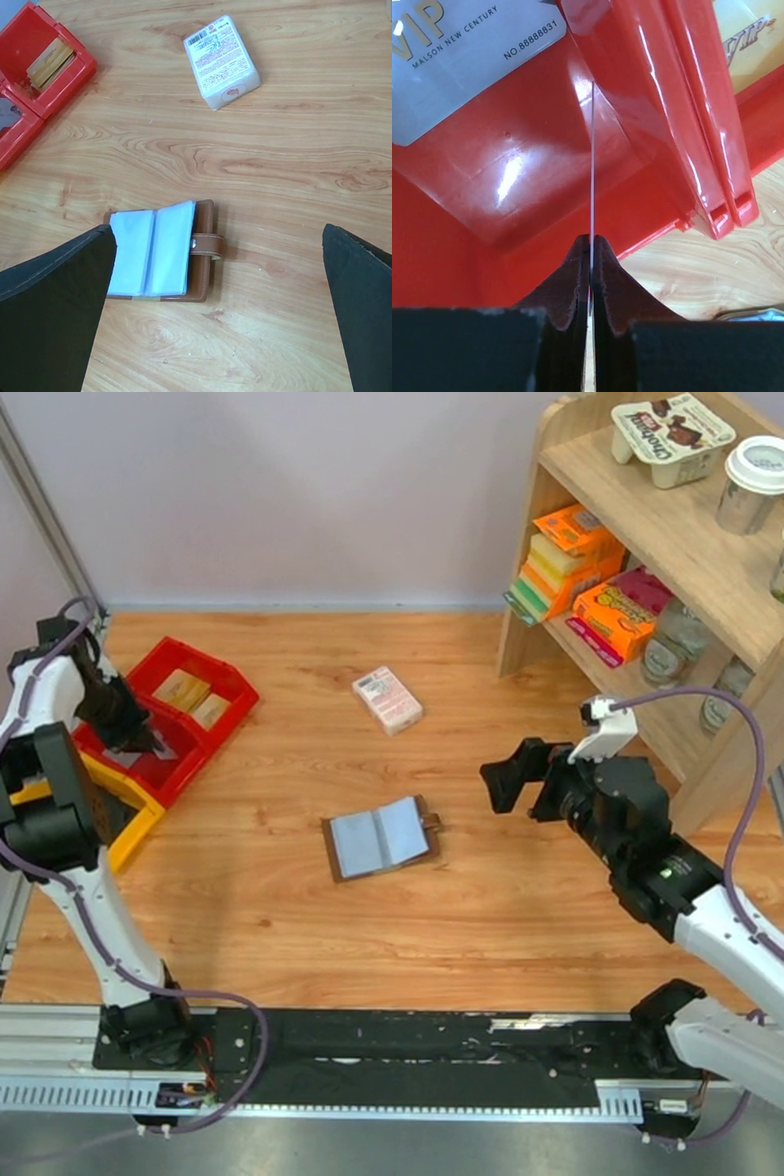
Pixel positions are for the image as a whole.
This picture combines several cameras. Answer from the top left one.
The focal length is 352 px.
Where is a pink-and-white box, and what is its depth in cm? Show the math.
Location: (222, 51)
Edge pixels: (195, 75), (247, 49)
Apparent span = sqrt((247 - 195)^2 + (75 - 49)^2) = 58 px
Real span ≈ 6.9 cm
Distance from the camera = focal length * real span / apparent span = 352 * 6.9 / 58 = 41.9 cm
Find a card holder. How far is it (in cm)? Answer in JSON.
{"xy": [161, 249], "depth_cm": 37.3}
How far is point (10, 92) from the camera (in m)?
0.505
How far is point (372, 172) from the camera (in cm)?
33.0
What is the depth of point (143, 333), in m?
0.366
